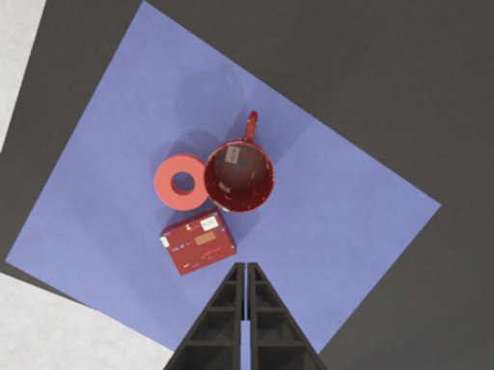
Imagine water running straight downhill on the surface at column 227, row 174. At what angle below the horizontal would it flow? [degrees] 0°.
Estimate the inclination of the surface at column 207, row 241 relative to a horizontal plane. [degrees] 0°.
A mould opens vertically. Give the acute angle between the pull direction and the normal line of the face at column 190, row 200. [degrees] 1°.
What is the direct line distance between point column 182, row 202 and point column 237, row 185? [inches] 2.9 in.
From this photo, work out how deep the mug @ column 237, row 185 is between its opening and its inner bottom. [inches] 3.1 in.
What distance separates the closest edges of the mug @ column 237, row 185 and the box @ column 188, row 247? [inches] 1.0 in.
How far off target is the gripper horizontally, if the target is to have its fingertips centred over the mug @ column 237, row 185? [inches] 0.3 in.
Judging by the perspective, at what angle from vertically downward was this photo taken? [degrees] 14°.
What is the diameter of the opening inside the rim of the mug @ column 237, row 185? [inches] 2.9 in.
